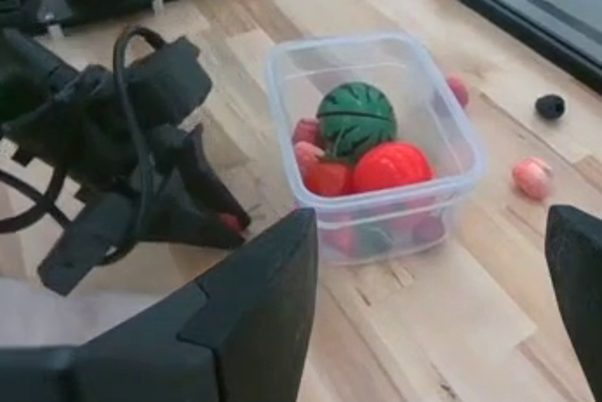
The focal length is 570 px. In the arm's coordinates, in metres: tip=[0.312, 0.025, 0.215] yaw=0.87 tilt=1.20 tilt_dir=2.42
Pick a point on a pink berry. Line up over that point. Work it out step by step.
Pink berry: at (529, 171)
Spot straight below the gripper: below the image
Gap right in the image ≈ 0.115 m
Gap up in the image ≈ 0.232 m
Image right, in the arm's axes = (cos(yaw), sin(yaw)) = (cos(0.87), sin(0.87)) = (0.645, 0.764)
Image up, in the arm's axes = (-sin(yaw), cos(yaw)) = (-0.764, 0.645)
Move = gap right · image right + gap up · image up = 0.115 · (0.645, 0.764) + 0.232 · (-0.764, 0.645) = (-0.103, 0.238) m
Goal = tip + move = (0.312, 0.025) + (-0.103, 0.238) = (0.209, 0.263) m
Length of the move = √((-0.103)² + 0.238²) = 0.259 m
Lined up to begin with (within 0.02 m)? 0.259 ≥ 0.02, so no
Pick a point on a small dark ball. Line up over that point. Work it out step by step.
Small dark ball: at (548, 103)
Spot straight below the gripper: below the image
Gap right in the image ≈ 0.153 m
Gap up in the image ≈ 0.326 m
Image right, in the arm's axes = (cos(yaw), sin(yaw)) = (cos(0.87), sin(0.87)) = (0.645, 0.764)
Image up, in the arm's axes = (-sin(yaw), cos(yaw)) = (-0.764, 0.645)
Move = gap right · image right + gap up · image up = 0.153 · (0.645, 0.764) + 0.326 · (-0.764, 0.645) = (-0.150, 0.327) m
Goal = tip + move = (0.312, 0.025) + (-0.150, 0.327) = (0.162, 0.352) m
Length of the move = √((-0.150)² + 0.327²) = 0.360 m
Lined up to begin with (within 0.02 m)? 0.360 ≥ 0.02, so no
